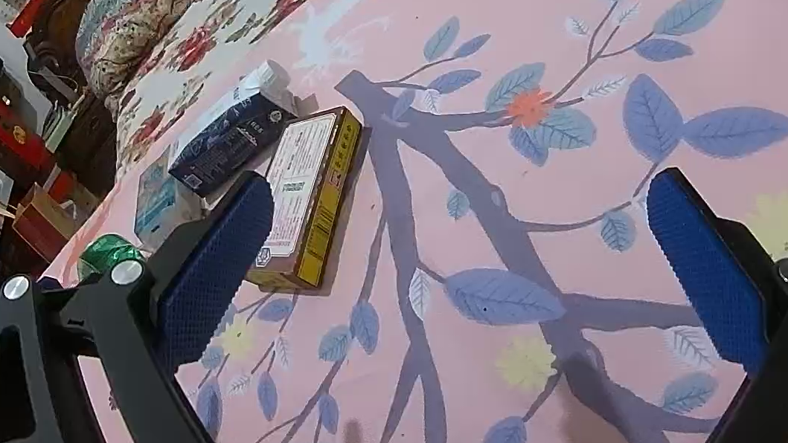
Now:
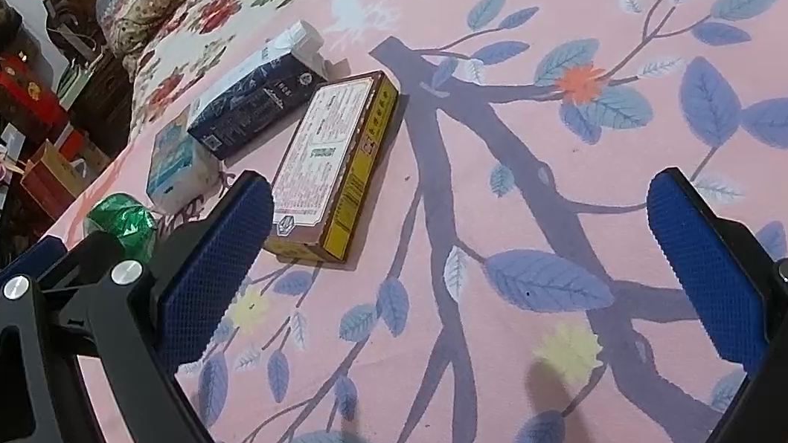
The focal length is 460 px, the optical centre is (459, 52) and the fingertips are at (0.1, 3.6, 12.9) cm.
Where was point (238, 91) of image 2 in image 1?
[213, 130]
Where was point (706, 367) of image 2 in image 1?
[657, 371]
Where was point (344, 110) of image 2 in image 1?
[311, 145]
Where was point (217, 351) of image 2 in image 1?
[211, 377]
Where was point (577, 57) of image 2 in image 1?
[525, 82]
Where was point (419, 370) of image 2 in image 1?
[391, 385]
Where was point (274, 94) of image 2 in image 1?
[247, 132]
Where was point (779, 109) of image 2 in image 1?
[722, 121]
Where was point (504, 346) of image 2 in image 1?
[467, 359]
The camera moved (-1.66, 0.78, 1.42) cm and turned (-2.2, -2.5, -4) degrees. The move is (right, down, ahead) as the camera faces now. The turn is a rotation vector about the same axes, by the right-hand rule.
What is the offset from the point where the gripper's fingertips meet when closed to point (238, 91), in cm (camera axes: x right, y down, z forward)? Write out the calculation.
In image 1: (213, 130)
Lens distortion: too large to triangulate
Estimated depth ≈ 32.5 cm
Right of the camera ≈ -17.1 cm
Down from the camera ≈ 3.0 cm
From the fingertips = (right, down, depth) - fingertips = (-17.1, 3.0, 32.5) - (0.1, 3.6, 12.9) = (-17.2, -0.6, 19.6) cm
Between the fingers? no
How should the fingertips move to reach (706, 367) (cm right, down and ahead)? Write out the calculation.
In image 1: (657, 371)
Lens distortion: too large to triangulate
Estimated depth ≈ 11.6 cm
Right of the camera ≈ 8.7 cm
Down from the camera ≈ 11.2 cm
From the fingertips = (right, down, depth) - fingertips = (8.7, 11.2, 11.6) - (0.1, 3.6, 12.9) = (8.6, 7.6, -1.3) cm
Between the fingers? no
